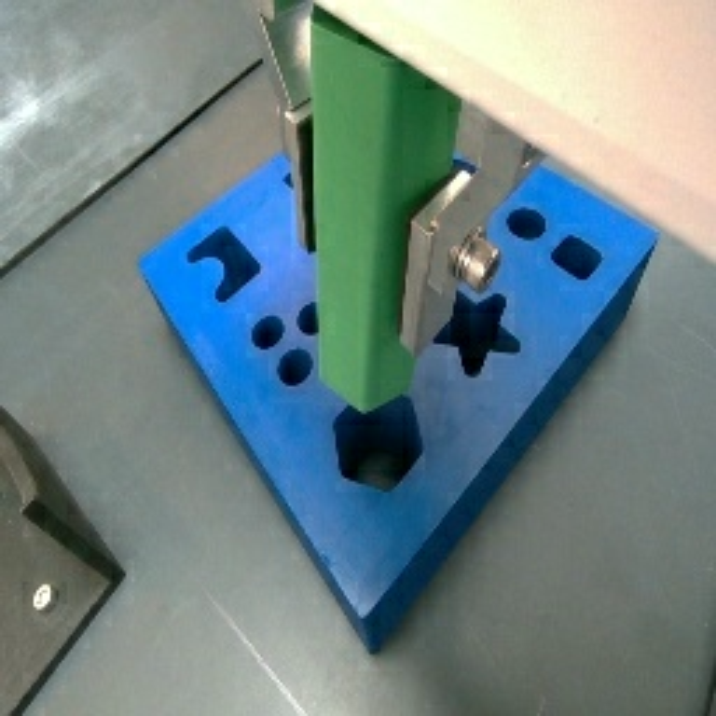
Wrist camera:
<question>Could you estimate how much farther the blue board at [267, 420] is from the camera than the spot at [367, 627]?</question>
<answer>around 4.0 centimetres</answer>
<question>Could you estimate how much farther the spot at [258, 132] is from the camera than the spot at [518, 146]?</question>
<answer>around 35.2 centimetres</answer>
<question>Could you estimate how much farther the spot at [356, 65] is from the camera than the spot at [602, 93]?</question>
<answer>around 3.4 centimetres</answer>
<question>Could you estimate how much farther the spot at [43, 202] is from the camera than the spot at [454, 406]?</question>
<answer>around 18.9 centimetres</answer>
